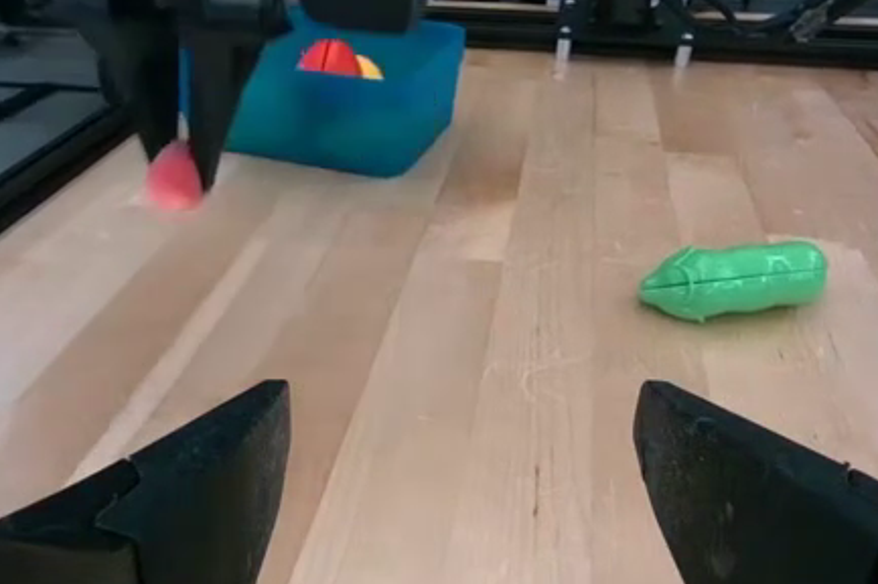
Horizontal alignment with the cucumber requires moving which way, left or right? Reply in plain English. Confirmed: right.
